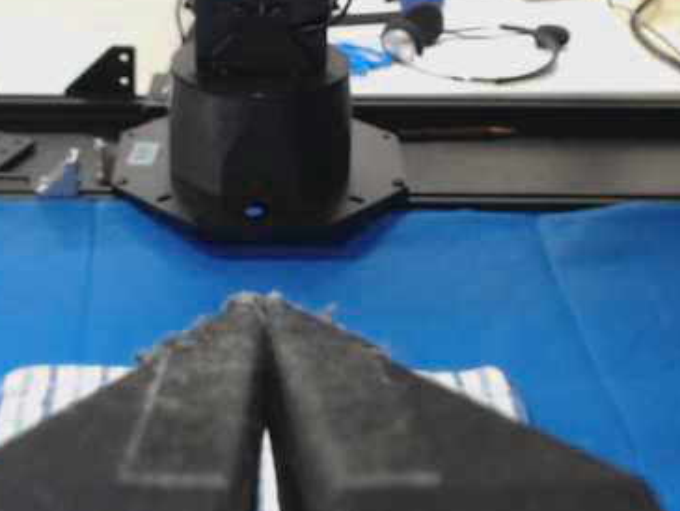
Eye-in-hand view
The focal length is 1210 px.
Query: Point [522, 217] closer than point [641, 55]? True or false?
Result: True
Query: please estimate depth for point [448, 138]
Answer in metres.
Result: 0.927m
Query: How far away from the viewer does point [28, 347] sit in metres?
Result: 0.648m
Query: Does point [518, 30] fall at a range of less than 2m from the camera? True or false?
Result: True
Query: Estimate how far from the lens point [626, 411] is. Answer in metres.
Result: 0.637m
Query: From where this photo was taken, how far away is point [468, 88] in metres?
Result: 1.049m
